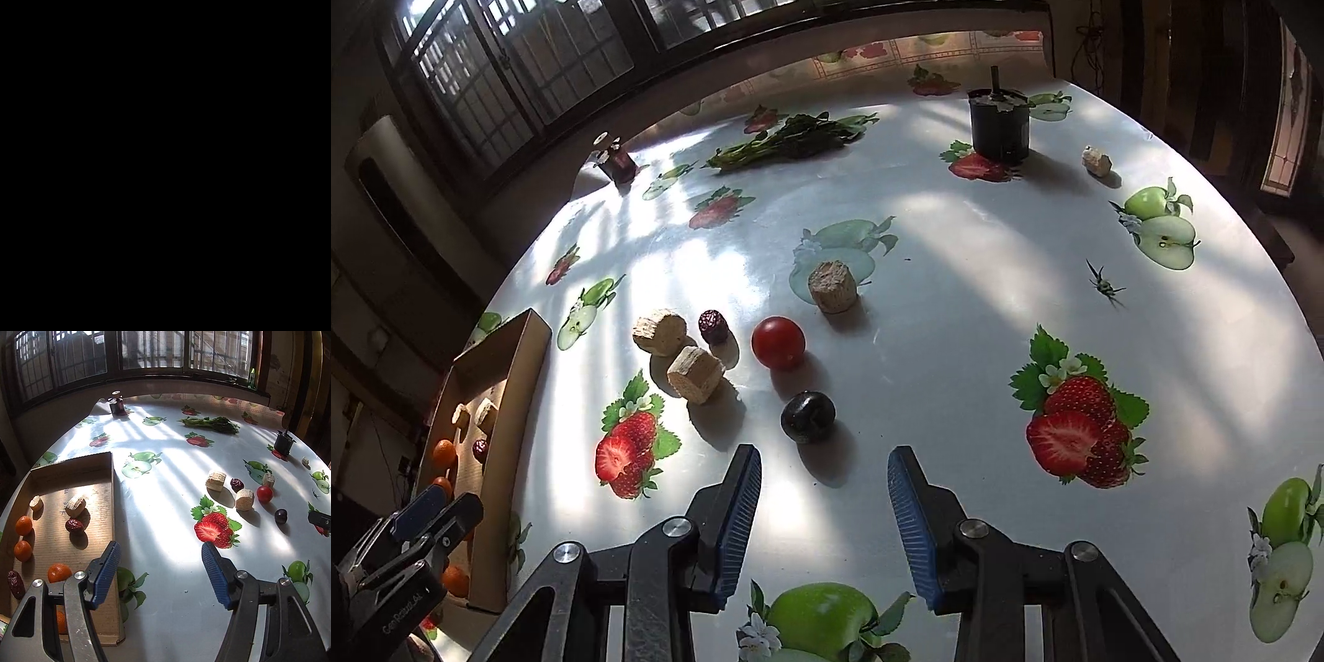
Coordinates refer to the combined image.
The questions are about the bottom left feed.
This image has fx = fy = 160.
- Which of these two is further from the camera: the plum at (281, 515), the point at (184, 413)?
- the point at (184, 413)
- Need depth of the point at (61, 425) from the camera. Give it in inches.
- 47.6 inches
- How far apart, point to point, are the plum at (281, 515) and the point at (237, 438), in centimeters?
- 29.4 centimeters
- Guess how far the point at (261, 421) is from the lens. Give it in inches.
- 21.9 inches
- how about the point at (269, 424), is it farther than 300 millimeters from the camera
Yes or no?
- yes
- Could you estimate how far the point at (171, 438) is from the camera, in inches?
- 15.3 inches
